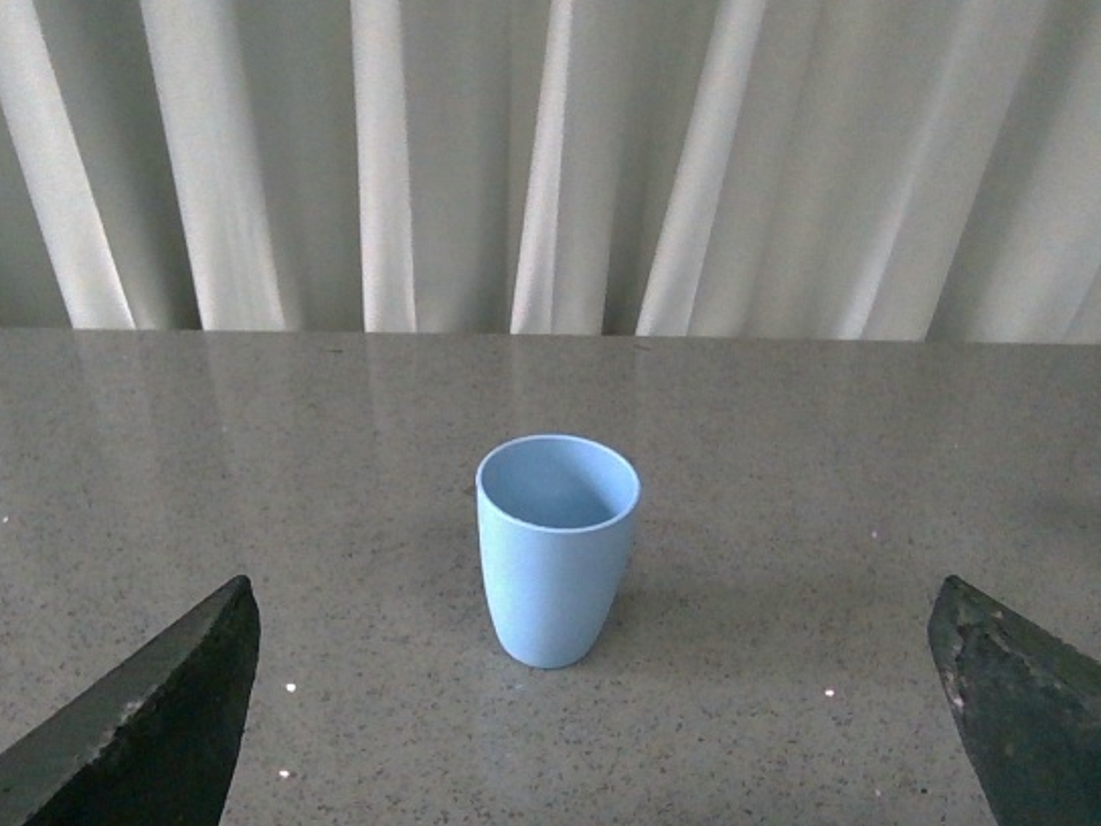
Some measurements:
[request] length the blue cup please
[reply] 11.8 cm.
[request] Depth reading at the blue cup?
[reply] 35.6 cm.
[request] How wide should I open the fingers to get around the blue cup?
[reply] 7.0 cm.
